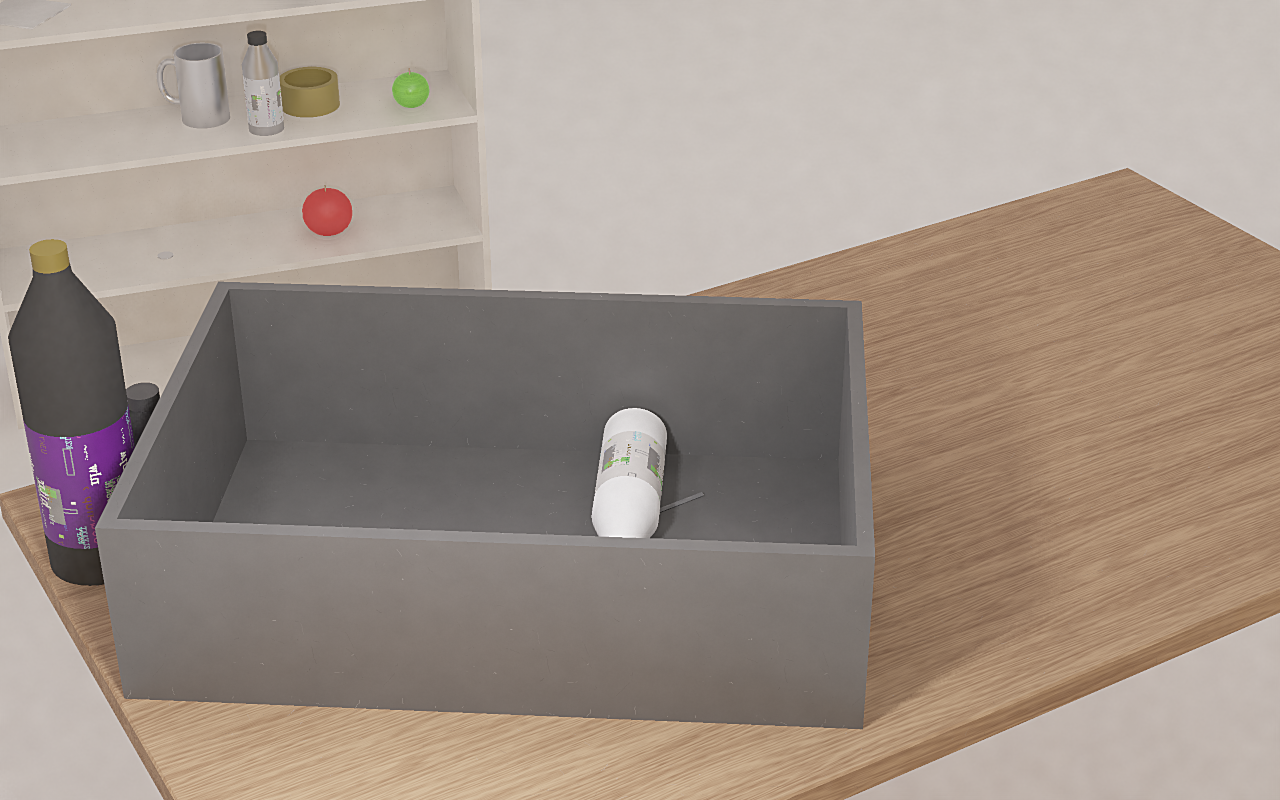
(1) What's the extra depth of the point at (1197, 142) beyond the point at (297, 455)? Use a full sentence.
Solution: How much farther the point at (1197, 142) is than the point at (297, 455) from the camera: 7.5 feet.
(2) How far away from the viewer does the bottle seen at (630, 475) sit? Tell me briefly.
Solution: The bottle seen at (630, 475) sits 6.1 feet from the camera.
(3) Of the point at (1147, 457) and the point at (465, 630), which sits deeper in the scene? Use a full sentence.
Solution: Given the point at (1147, 457) and the point at (465, 630), the farther one from the lens is the point at (1147, 457).
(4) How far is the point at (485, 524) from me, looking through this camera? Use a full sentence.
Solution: The camera sees the point at (485, 524) at a depth of 6.2 feet.
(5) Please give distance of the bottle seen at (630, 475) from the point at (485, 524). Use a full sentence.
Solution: The real-world distance between the bottle seen at (630, 475) and the point at (485, 524) is approximately 0.5 feet.
